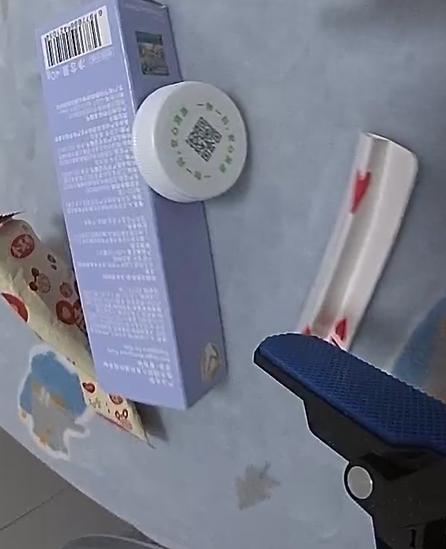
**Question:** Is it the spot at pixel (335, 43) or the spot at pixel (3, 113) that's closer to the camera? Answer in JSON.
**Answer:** {"result": "spot at pixel (335, 43)"}

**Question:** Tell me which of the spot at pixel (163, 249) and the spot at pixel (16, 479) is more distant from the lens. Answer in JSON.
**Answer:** {"result": "spot at pixel (16, 479)"}

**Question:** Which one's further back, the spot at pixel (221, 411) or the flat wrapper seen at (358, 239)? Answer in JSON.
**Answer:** {"result": "spot at pixel (221, 411)"}

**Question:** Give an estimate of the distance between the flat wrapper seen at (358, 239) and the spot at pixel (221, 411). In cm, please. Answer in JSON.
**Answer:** {"result_cm": 10.3}

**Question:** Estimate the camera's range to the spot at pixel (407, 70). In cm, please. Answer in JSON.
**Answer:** {"result_cm": 13.3}

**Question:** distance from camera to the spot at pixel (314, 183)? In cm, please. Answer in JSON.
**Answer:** {"result_cm": 15.9}

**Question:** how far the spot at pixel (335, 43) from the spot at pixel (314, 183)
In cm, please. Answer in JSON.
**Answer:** {"result_cm": 4.7}

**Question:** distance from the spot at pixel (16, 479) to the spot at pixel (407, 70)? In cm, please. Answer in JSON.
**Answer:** {"result_cm": 70.4}

